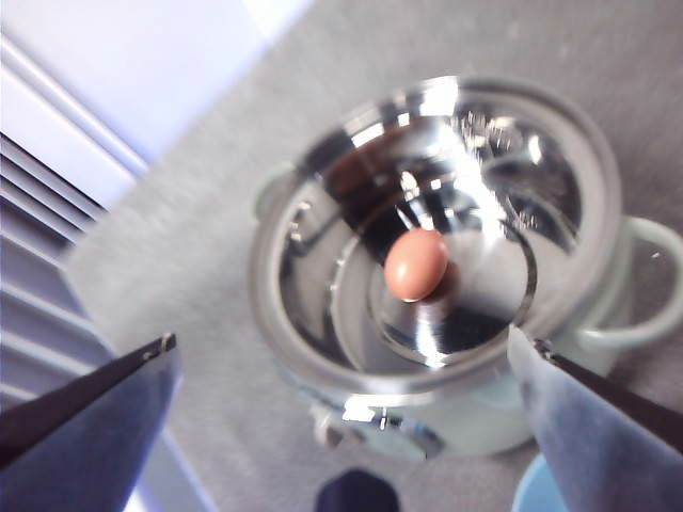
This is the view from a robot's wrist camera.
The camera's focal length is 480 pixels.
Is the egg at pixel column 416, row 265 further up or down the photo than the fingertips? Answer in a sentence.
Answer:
The egg at pixel column 416, row 265 is further up in the photo.
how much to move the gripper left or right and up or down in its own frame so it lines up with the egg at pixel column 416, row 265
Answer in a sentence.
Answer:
The in-plane displacement from the gripper axis to the egg at pixel column 416, row 265 amounts to 4.8 centimetres to the right and 5.7 centimetres down.
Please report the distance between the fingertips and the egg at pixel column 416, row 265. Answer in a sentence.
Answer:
Right now, the egg at pixel column 416, row 265 is 21.1 centimetres from the gripper tips.
